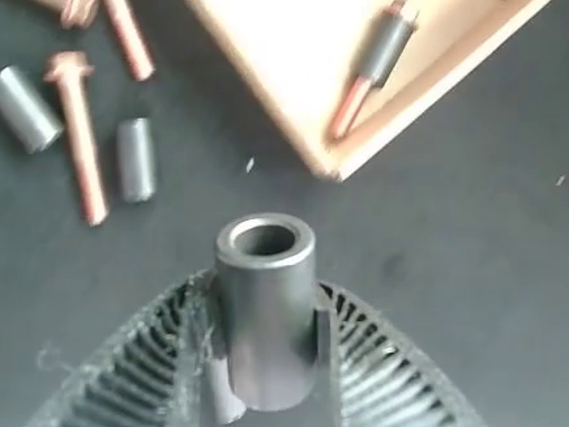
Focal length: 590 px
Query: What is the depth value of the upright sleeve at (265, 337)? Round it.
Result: That's 12 centimeters.
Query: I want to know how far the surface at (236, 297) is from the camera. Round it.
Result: I'd say 11 centimeters.
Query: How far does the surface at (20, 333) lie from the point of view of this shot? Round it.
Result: That's 28 centimeters.
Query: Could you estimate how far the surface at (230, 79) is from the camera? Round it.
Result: 30 centimeters.
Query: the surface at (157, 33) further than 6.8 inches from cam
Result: Yes.
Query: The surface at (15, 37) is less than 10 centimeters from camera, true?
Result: No.
